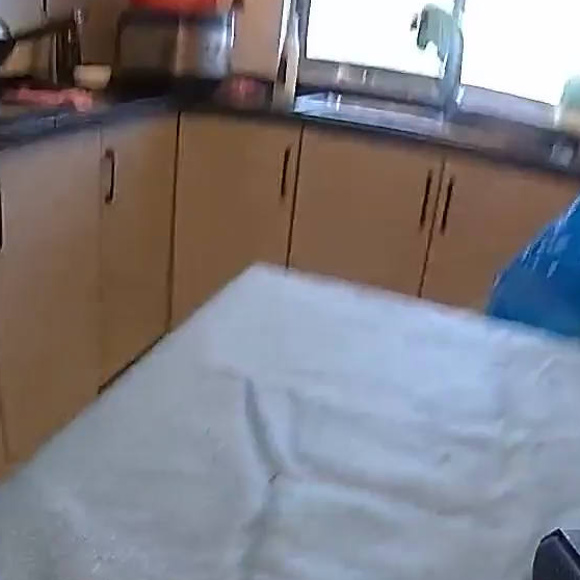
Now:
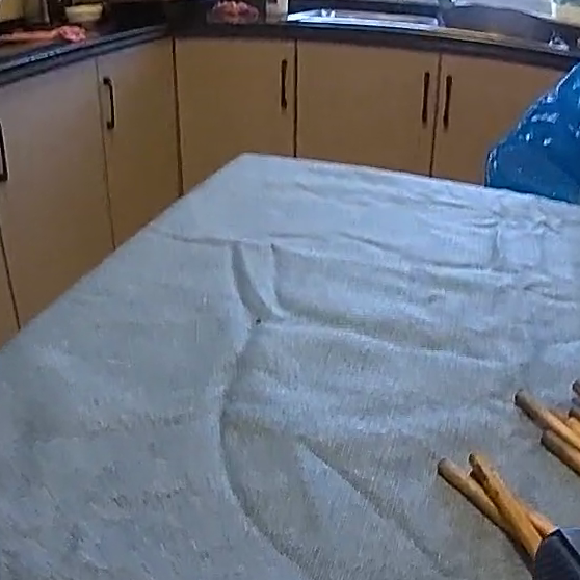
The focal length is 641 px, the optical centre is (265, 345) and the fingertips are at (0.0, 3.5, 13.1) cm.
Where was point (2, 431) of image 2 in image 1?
out of view
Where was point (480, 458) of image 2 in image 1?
out of view
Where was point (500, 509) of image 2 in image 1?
out of view
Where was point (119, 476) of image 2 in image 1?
out of view
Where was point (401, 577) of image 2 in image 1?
out of view
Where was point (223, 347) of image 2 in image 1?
[241, 506]
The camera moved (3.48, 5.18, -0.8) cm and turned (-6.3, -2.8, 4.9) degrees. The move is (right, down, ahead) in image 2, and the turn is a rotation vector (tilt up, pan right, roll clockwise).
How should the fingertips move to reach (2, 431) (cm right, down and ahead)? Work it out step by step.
Match in image 1: out of view, so can't triangulate
Estimated depth ≈ 30.8 cm
Right of the camera ≈ -13.5 cm
Down from the camera ≈ 4.5 cm
From the fingertips = (right, down, depth) - fingertips = (-13.5, 4.5, 30.8) - (0.0, 3.5, 13.1) = (-13.5, 1.0, 17.7) cm
Is that point where the fingertips would close? no
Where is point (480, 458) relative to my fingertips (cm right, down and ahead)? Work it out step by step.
Match in image 1: out of view, so can't triangulate
Estimated depth ≈ 28.7 cm
Right of the camera ≈ 10.2 cm
Down from the camera ≈ 5.4 cm
From the fingertips = (right, down, depth) - fingertips = (10.2, 5.4, 28.7) - (0.0, 3.5, 13.1) = (10.2, 1.9, 15.6) cm
Is that point where the fingertips would close? no
